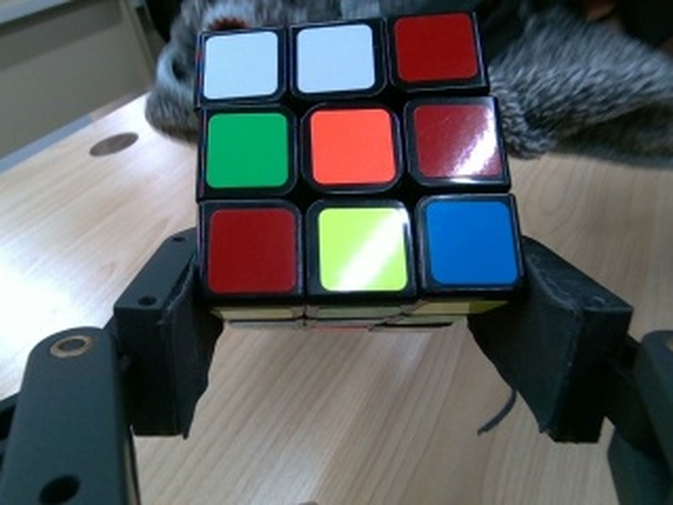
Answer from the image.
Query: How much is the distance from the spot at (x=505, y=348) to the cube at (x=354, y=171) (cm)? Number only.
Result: 5
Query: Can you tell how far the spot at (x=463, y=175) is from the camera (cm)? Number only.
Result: 9
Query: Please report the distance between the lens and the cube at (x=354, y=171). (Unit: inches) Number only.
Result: 3
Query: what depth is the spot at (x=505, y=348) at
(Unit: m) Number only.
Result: 0.09
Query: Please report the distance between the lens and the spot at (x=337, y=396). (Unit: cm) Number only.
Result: 18
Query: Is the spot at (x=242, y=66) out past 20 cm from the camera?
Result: no
